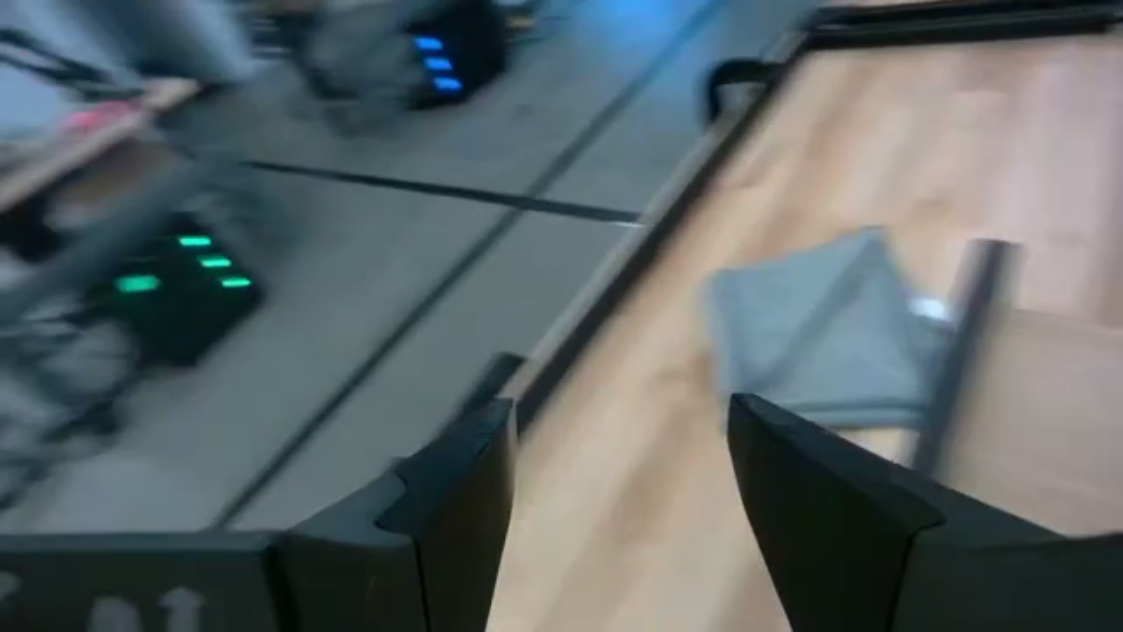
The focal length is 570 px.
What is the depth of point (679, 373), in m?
0.455
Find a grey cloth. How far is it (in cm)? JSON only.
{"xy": [825, 344], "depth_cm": 41.5}
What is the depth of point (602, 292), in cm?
53.1
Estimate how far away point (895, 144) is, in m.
0.563
